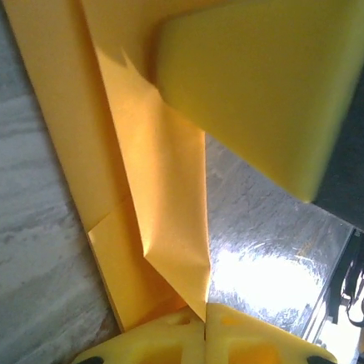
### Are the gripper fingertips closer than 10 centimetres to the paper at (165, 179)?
Yes.

